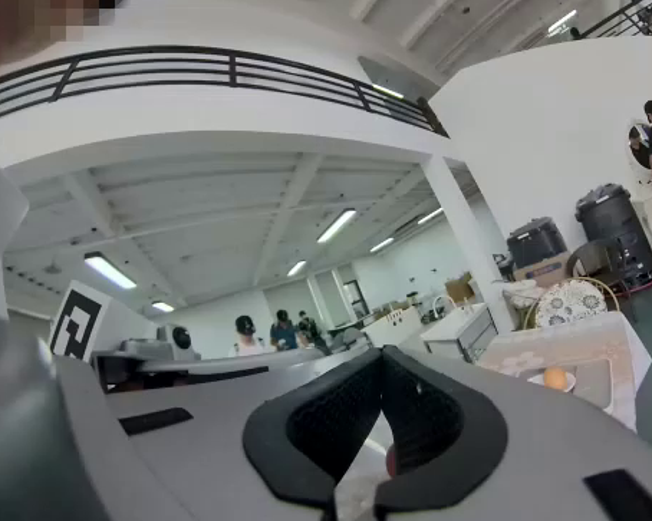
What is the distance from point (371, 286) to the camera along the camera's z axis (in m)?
5.58

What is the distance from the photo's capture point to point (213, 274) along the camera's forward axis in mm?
4251

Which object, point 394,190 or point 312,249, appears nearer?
point 394,190

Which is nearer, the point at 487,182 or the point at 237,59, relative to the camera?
the point at 237,59

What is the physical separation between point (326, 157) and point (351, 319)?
14.431 ft

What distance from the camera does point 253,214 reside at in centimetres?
259.1

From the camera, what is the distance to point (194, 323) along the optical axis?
5078mm

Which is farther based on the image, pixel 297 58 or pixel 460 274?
pixel 460 274

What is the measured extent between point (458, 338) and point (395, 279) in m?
4.07

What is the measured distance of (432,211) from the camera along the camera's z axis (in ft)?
16.28

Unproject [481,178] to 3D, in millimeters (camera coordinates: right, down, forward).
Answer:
(2182, -1174, 2425)

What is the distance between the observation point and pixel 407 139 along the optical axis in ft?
6.56

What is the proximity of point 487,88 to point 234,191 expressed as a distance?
3559 mm

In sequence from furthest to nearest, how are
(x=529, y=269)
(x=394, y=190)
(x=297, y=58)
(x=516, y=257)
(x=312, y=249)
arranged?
(x=312, y=249) → (x=394, y=190) → (x=297, y=58) → (x=516, y=257) → (x=529, y=269)

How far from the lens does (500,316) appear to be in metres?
1.82

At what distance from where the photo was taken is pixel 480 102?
82.14 inches

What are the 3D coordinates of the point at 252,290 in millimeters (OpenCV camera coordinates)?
(-1946, 791, 5760)

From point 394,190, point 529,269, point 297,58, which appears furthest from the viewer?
point 394,190

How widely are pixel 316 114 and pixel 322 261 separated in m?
4.25

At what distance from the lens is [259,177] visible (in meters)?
2.11

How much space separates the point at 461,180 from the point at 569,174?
2.68 metres

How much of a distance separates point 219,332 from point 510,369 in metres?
5.85

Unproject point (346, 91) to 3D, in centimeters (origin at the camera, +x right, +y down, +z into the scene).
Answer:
(15.5, -204.2, 218.6)
